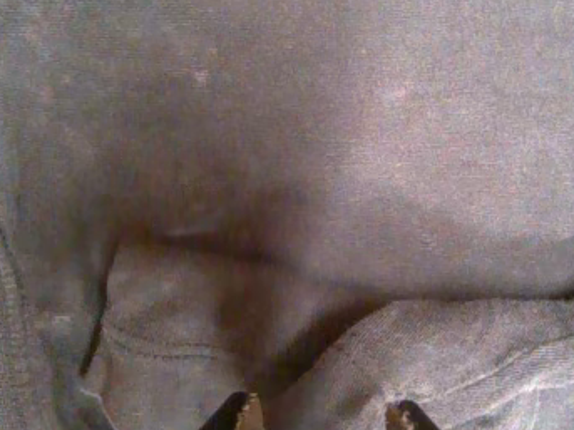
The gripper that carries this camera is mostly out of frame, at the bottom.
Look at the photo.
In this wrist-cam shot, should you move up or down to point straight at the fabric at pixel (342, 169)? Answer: Up
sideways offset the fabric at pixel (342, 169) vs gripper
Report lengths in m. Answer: Right by 0.005m
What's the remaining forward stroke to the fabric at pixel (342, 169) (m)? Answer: 0.064m
